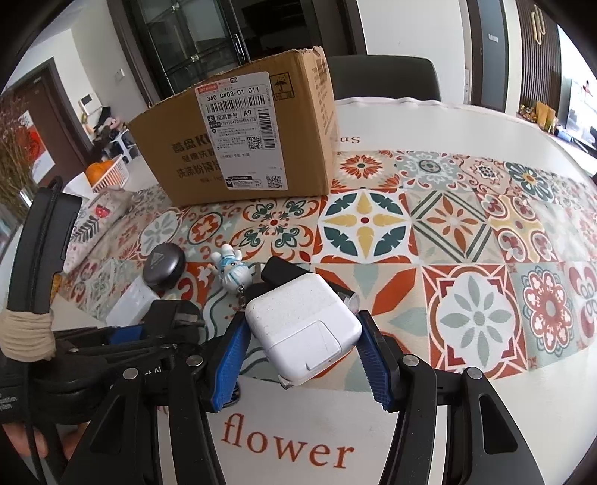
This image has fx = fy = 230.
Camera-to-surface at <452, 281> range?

Somewhere near 15.6 cm.

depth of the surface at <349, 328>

9.7 cm, roughly.

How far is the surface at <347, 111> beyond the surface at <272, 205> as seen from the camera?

The surface at <347, 111> sits 15.4 cm further back.

